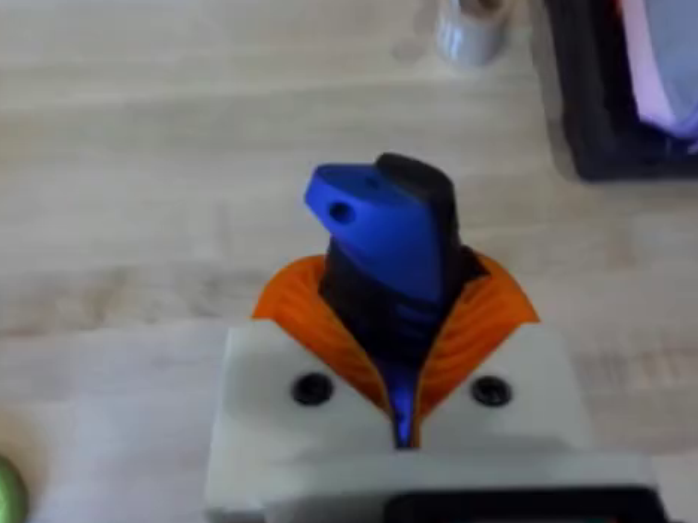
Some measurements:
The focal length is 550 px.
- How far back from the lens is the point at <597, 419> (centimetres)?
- 40.8 cm.
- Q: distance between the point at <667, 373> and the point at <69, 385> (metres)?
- 0.458 m.
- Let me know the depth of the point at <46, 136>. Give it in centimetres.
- 47.5 cm.
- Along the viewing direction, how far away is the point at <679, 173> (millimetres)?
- 439 mm.
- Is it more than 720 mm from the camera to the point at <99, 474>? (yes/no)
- No.
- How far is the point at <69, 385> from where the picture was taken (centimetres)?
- 41.6 cm.
